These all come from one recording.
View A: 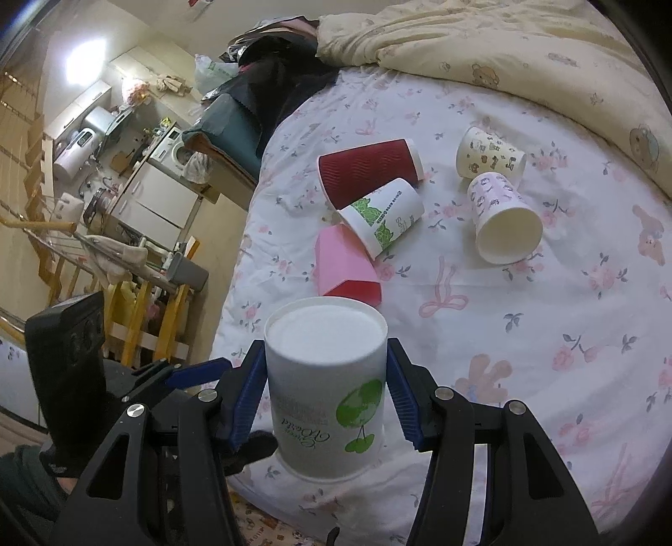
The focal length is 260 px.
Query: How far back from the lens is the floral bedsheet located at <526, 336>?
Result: 17.1 centimeters.
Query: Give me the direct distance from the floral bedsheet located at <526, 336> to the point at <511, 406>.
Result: 15.7 centimeters.
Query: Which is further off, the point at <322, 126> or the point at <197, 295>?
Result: The point at <197, 295>.
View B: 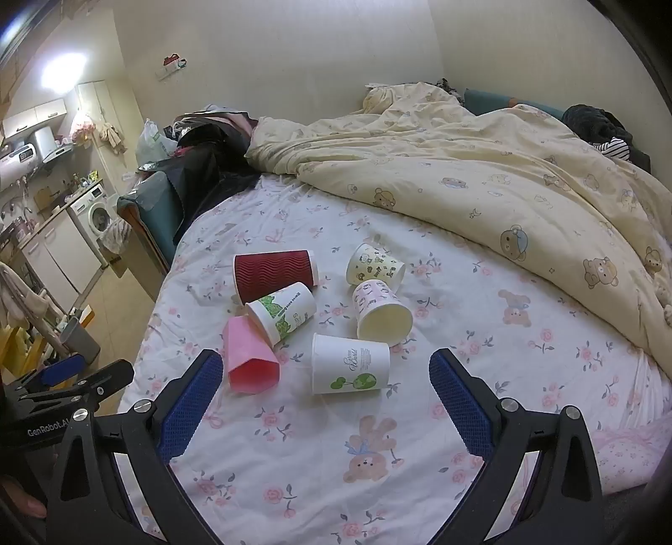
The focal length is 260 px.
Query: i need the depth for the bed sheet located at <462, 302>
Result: 32.4 centimeters.
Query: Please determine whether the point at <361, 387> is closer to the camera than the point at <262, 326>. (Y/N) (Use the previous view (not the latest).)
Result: Y.
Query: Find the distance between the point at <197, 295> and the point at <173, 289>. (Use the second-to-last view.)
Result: 19.7 centimeters.
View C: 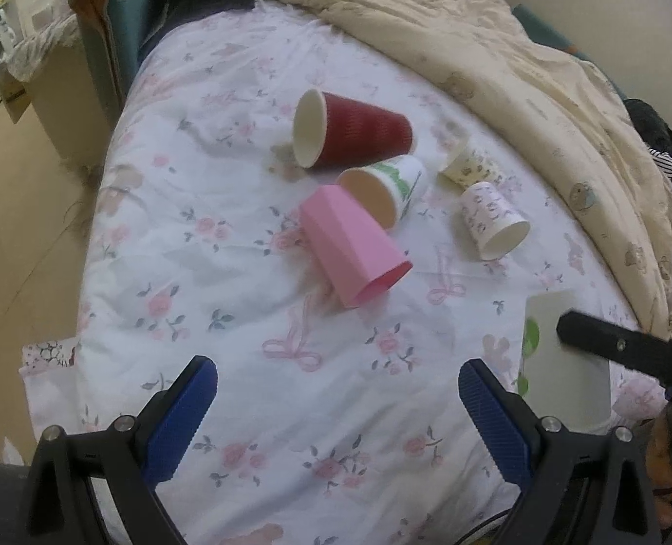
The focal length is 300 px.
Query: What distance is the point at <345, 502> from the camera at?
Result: 18.2 centimeters.
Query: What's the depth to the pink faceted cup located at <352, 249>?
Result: 22.3 centimeters.
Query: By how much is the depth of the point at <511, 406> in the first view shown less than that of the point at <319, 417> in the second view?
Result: 20.1 centimeters.
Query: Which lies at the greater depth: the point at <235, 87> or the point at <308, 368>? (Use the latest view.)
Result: The point at <235, 87>.
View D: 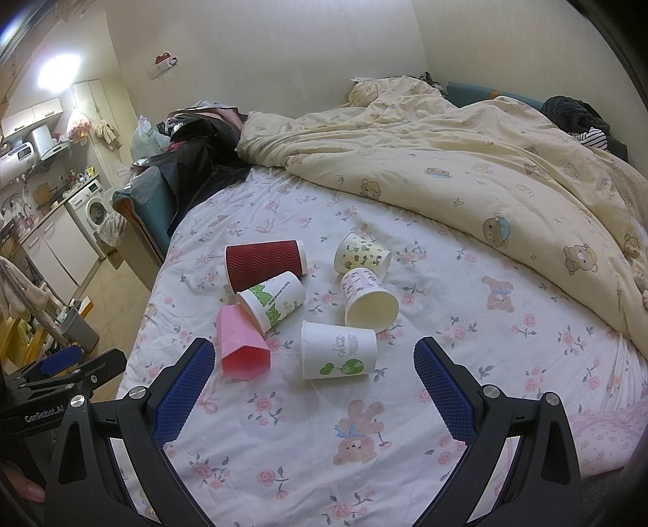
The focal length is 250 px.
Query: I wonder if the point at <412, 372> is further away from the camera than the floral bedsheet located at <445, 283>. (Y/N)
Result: N.
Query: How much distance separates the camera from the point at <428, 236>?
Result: 40.0 centimeters.
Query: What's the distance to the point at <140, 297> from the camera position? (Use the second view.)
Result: 140.2 centimeters.
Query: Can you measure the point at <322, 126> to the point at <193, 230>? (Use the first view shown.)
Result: 213.8 centimeters.
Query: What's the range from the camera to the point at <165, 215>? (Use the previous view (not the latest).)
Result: 24.7 centimeters.
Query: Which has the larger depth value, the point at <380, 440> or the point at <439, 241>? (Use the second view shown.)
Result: The point at <439, 241>.
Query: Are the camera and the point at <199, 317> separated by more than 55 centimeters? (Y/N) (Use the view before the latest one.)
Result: N.
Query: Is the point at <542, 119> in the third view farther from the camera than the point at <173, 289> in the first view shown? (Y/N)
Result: N.
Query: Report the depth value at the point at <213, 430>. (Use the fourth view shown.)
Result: 24.4 centimeters.
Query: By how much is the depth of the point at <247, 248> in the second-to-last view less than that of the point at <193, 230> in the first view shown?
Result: 197.3 centimeters.
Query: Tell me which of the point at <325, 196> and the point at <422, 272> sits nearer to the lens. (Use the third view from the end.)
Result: The point at <422, 272>.
